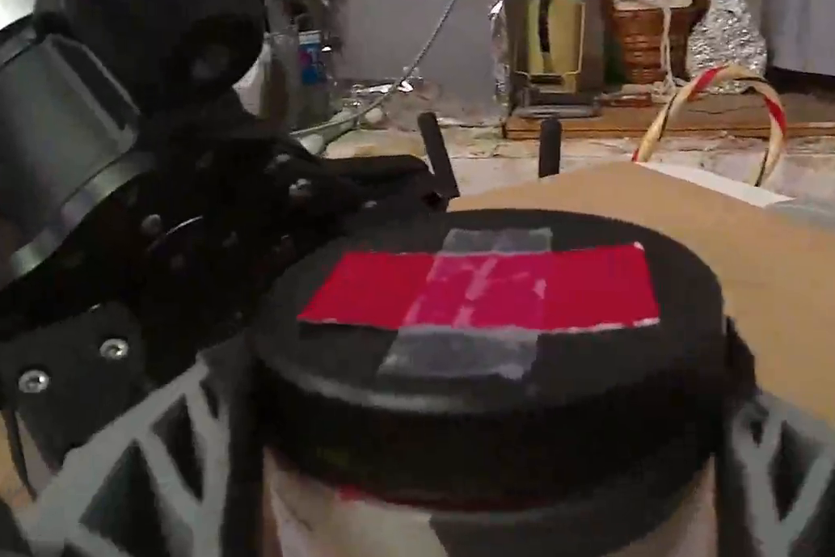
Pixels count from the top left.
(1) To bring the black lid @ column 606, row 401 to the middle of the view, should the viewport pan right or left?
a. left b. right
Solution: b
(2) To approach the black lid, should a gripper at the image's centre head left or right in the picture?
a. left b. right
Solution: b
